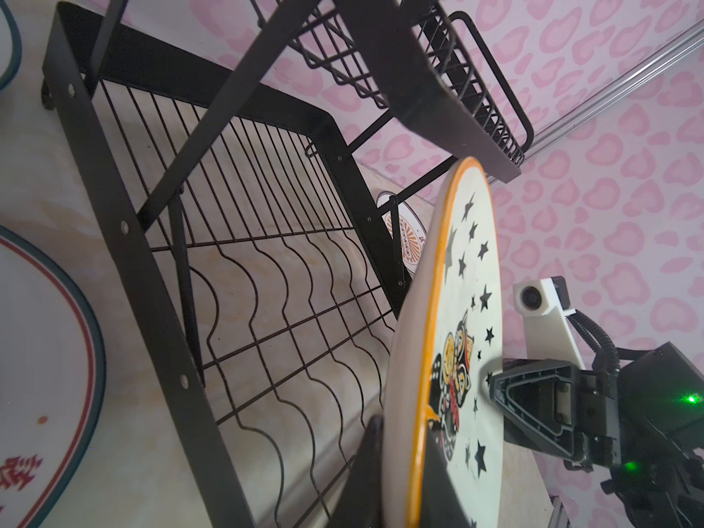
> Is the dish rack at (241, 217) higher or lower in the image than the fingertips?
Higher.
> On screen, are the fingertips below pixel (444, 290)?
Yes.
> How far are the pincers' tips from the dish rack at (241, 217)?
27.0 cm.
